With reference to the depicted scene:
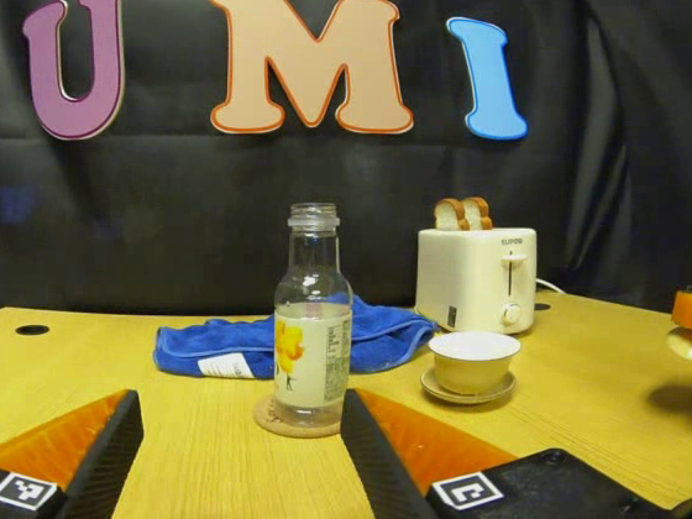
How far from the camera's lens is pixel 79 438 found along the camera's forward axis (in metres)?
0.093

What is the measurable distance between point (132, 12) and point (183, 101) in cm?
23.0

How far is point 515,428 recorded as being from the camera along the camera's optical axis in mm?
278

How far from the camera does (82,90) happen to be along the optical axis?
45.7cm

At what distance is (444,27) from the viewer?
2.095 ft

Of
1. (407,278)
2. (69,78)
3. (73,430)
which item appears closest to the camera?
(73,430)

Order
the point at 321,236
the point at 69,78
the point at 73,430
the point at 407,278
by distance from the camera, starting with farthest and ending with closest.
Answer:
1. the point at 407,278
2. the point at 69,78
3. the point at 321,236
4. the point at 73,430

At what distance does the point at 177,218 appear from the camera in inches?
22.53

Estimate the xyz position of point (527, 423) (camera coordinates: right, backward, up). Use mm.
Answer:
(162, -284, -155)

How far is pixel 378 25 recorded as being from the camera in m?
0.590

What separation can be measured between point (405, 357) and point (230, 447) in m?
0.240

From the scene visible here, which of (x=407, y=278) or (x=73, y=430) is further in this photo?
(x=407, y=278)

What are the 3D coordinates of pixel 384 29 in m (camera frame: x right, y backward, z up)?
(0.097, -0.594, 0.454)

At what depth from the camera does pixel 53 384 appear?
11.77 inches

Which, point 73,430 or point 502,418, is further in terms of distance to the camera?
point 502,418

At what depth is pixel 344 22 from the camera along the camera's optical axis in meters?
0.571

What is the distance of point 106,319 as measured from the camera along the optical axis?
54.6 centimetres

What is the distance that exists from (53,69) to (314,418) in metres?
0.675

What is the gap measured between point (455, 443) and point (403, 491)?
1.25 inches

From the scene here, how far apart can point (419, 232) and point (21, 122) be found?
2.369ft

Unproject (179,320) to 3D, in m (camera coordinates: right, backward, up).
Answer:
(-0.262, -0.590, -0.118)

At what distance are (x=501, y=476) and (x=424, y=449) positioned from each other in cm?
3.2
